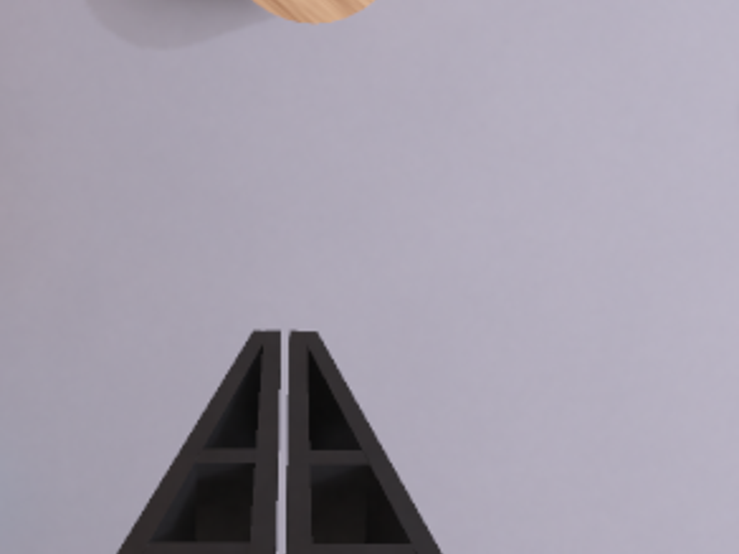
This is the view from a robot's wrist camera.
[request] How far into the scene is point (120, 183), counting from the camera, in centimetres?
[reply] 24.9 cm from the camera.
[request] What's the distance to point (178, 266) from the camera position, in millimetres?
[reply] 259 mm, roughly.
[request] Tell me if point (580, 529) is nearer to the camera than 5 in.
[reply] Nope
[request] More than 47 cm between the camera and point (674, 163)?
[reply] Nope
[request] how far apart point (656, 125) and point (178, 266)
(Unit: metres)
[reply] Somewhere around 0.128 m.
